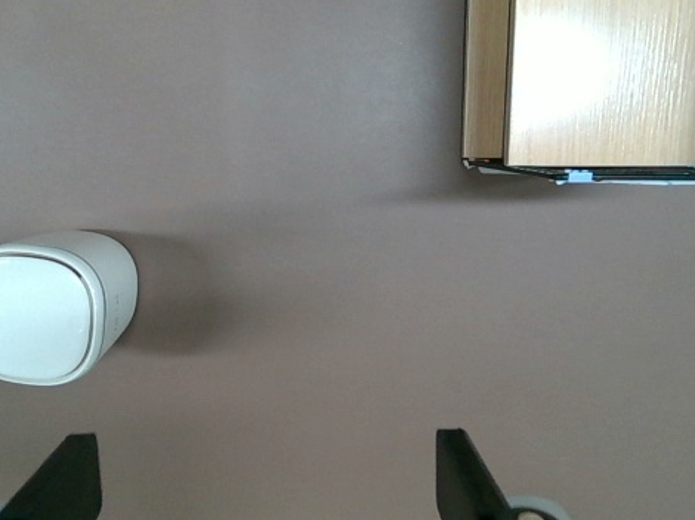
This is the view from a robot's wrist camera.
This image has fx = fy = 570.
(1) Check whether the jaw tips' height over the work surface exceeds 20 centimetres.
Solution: yes
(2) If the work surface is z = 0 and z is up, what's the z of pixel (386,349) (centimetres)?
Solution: 0.0
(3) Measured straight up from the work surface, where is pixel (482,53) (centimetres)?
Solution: 2.3
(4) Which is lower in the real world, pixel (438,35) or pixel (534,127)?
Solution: pixel (438,35)
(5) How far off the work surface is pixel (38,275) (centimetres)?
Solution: 13.7
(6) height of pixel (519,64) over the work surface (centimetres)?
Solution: 15.8
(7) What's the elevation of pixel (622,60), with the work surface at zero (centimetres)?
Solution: 15.7
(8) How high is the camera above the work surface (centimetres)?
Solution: 62.4
